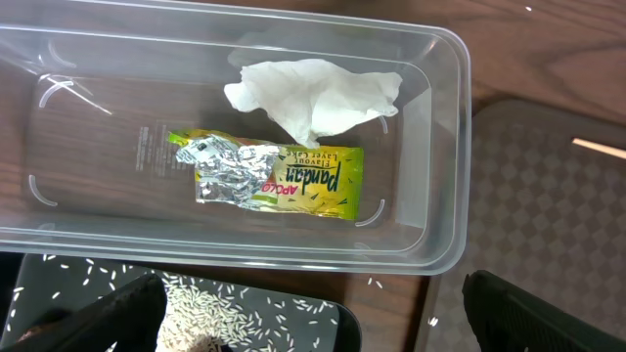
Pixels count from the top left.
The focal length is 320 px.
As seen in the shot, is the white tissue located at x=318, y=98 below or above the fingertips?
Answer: The white tissue located at x=318, y=98 appears above the fingertips in the shot.
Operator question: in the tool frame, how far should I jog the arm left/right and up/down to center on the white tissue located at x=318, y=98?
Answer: The gripper should go 2 mm right and 27 mm up.
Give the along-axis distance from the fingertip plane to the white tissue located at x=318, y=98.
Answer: 137 mm forward.
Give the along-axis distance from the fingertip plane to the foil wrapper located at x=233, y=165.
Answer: 130 mm forward.
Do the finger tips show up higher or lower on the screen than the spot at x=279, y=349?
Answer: The finger tips are higher in the 2D image.
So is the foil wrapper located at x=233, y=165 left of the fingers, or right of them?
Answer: Left, judging by the image.
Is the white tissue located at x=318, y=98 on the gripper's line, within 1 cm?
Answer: no
